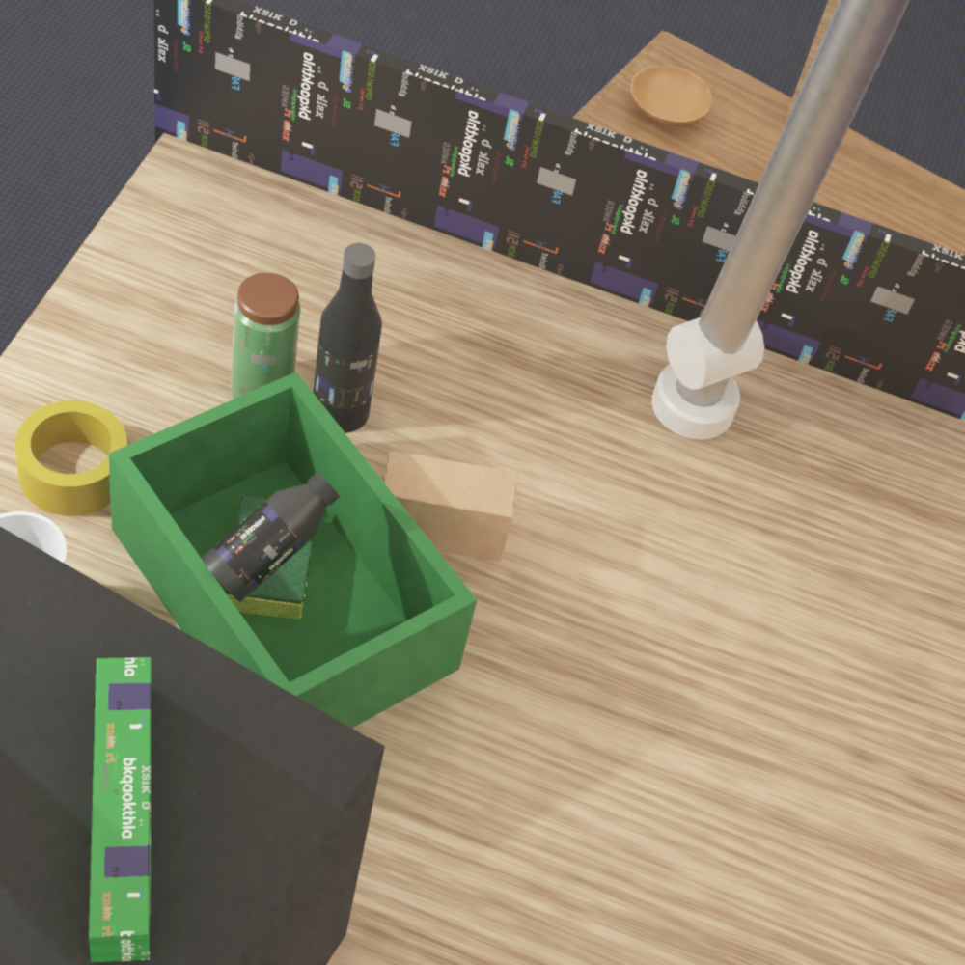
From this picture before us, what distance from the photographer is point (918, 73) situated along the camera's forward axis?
147.53 inches

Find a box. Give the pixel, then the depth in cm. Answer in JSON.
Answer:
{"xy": [454, 502], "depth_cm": 167.1}

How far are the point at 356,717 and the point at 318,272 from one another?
562 mm

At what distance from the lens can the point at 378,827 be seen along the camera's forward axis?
1.543 metres

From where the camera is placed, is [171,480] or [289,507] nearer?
[289,507]

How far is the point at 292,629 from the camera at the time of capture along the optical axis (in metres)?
1.647

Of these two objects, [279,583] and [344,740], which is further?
[279,583]

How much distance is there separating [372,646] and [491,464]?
0.346 metres

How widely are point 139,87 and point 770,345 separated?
1.837m

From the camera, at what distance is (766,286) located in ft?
5.543

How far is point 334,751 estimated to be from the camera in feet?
3.966

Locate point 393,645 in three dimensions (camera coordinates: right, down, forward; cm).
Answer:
(-7.7, 14.0, 151.6)

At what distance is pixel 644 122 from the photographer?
289.3 cm

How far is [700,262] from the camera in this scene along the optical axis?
1891 millimetres

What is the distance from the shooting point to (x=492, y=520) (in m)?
1.677

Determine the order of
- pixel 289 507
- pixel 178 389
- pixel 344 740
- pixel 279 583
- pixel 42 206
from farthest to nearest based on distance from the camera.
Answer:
pixel 42 206, pixel 178 389, pixel 279 583, pixel 289 507, pixel 344 740

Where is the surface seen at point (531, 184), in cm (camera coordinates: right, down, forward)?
(5.2, -32.0, 189.0)

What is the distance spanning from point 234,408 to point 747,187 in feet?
1.890
